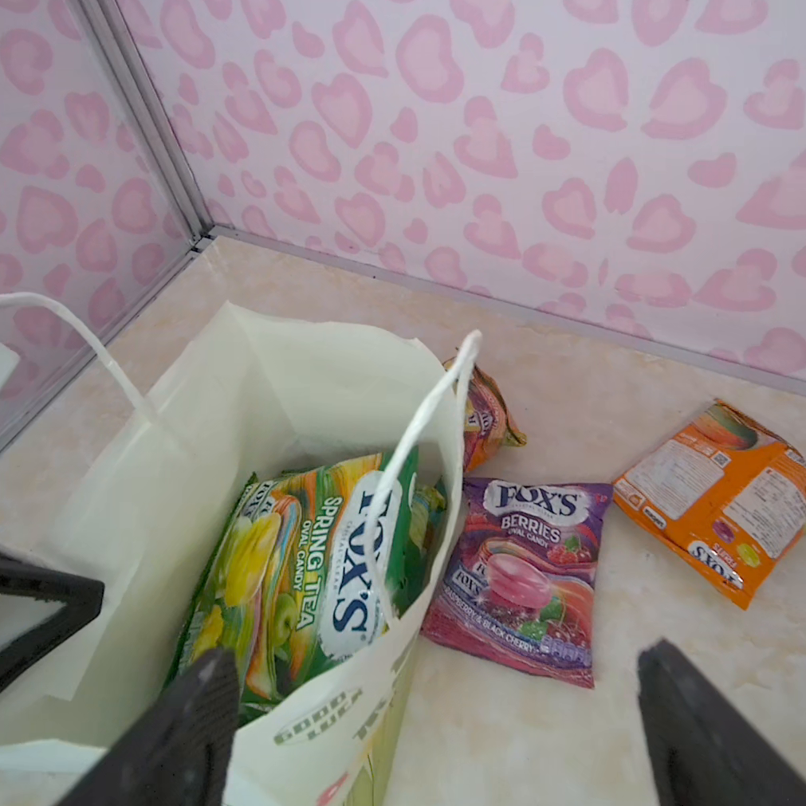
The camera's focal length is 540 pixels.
In a left-right flipped copy of this image, is the orange snack at (726,502) to the left or right of the gripper? left
Along the image's horizontal, which way should someone push the purple snack at (527,578) to move it toward the orange snack at (726,502), right or left? right
